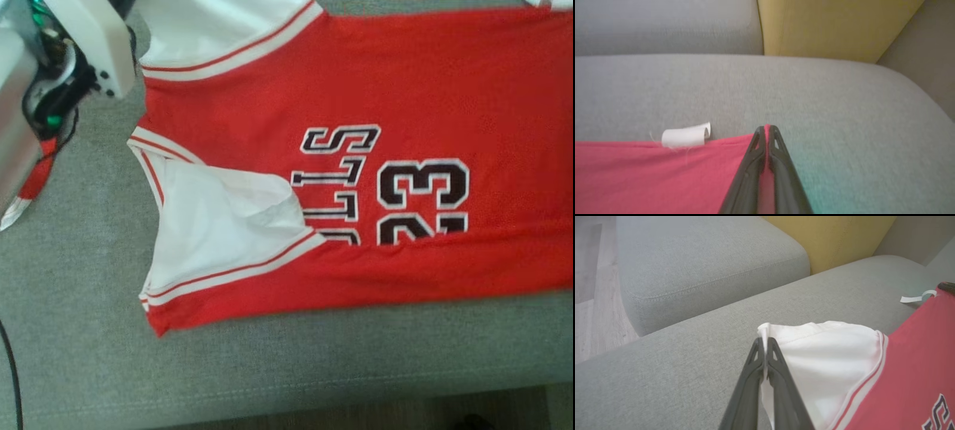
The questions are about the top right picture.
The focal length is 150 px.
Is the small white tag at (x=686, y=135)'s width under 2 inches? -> Yes.
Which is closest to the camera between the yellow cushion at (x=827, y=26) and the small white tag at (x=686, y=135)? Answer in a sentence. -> The yellow cushion at (x=827, y=26) and the small white tag at (x=686, y=135) differ in depth, and the closer of them is the small white tag.
